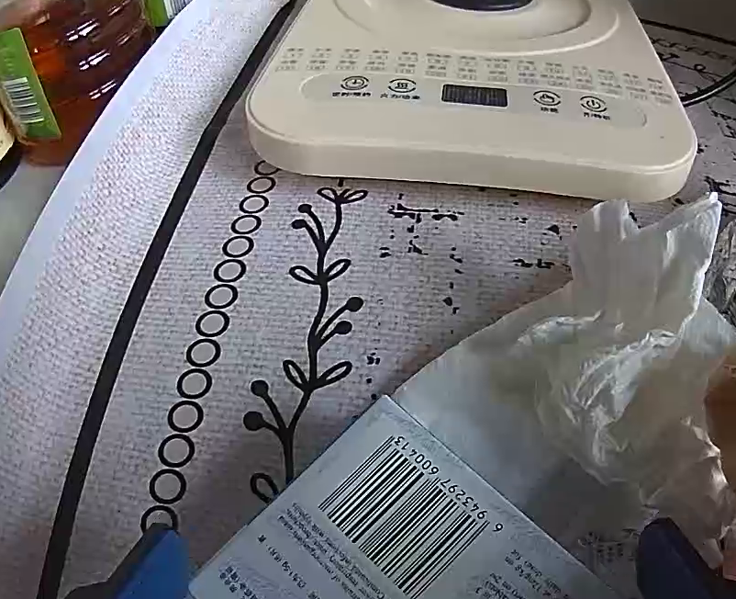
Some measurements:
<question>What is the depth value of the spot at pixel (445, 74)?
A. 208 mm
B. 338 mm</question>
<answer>A</answer>
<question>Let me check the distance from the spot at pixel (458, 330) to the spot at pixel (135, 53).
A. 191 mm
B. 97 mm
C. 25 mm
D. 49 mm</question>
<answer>A</answer>
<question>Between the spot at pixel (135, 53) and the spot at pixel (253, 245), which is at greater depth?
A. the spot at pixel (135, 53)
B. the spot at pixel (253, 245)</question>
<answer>A</answer>
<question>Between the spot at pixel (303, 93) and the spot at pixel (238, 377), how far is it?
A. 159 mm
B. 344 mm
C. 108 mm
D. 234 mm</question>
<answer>C</answer>
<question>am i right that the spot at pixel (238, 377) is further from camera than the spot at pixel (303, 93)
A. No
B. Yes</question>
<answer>A</answer>
